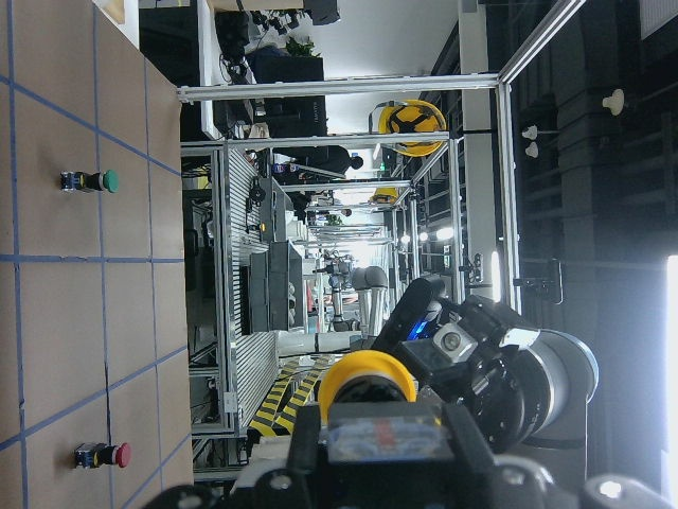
the surface at [181, 410] range from camera: 1298 mm.
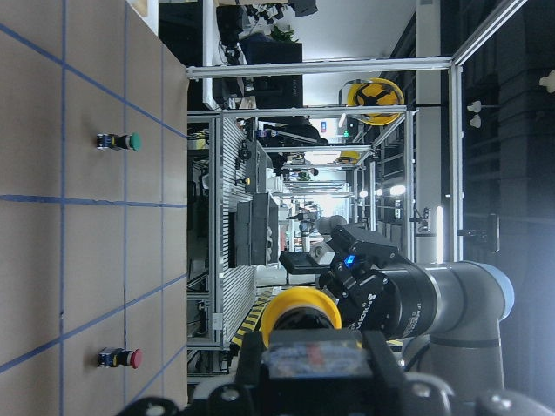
the surface at [240, 130] range from camera: 2585 mm.
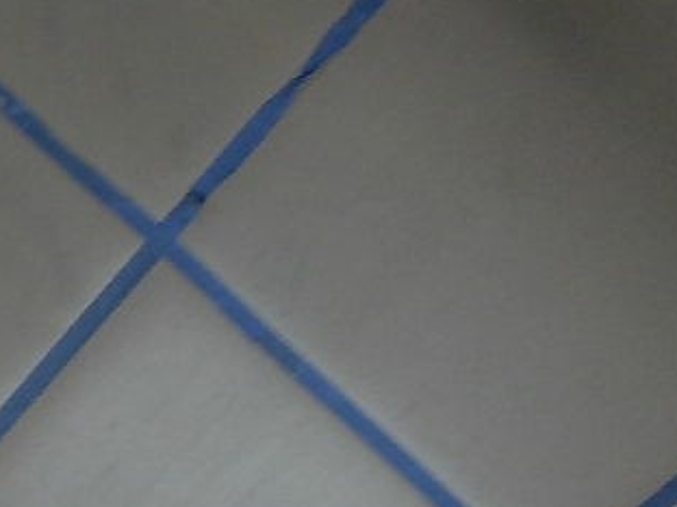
the surface at [445, 495] range from camera: 455 mm.
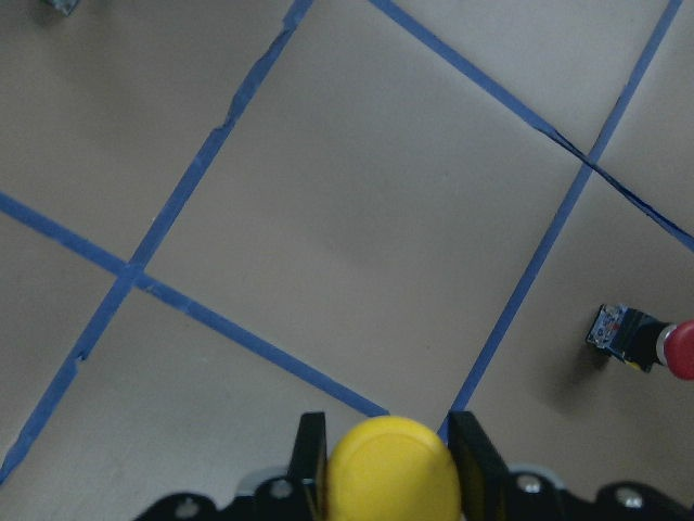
the surface at [326, 113] range from camera: 334 mm.
